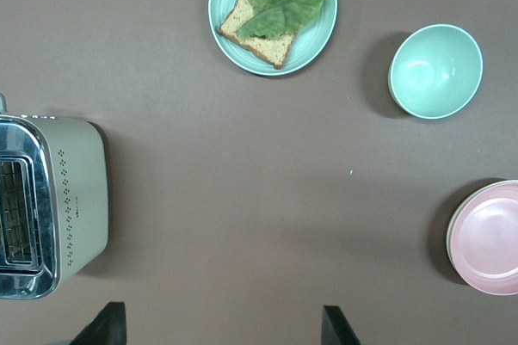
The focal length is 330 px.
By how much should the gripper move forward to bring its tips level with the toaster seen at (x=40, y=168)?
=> 264 millimetres from the fingertips.
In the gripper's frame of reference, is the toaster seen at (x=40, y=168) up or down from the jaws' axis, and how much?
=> Move 76 millimetres up.
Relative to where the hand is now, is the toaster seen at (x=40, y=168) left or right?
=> It's left for the toaster seen at (x=40, y=168).
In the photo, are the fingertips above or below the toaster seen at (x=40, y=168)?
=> The fingertips appear below the toaster seen at (x=40, y=168) in the photo.
